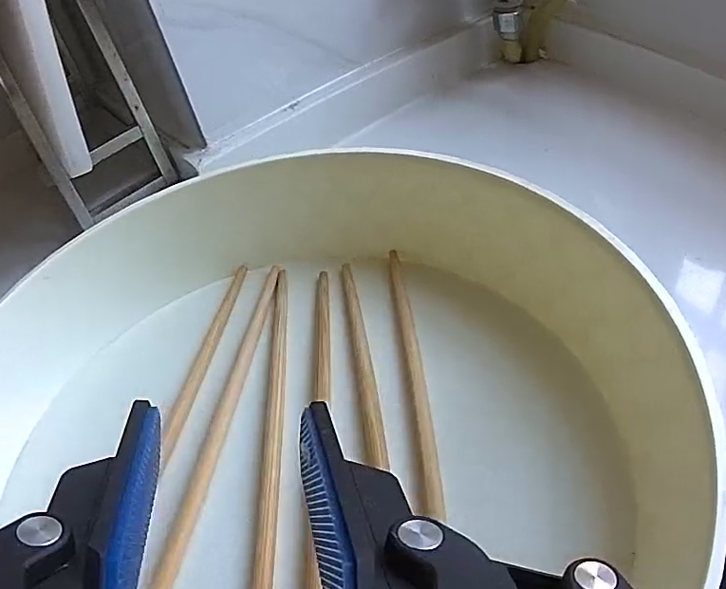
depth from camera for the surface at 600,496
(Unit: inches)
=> 7.4 in
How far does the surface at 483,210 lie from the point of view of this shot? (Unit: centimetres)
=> 24.2 cm
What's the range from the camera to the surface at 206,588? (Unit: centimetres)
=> 18.2 cm
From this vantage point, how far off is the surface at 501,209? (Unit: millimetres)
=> 235 mm
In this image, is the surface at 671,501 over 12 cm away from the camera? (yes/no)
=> yes
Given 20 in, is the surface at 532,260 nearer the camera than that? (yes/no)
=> yes
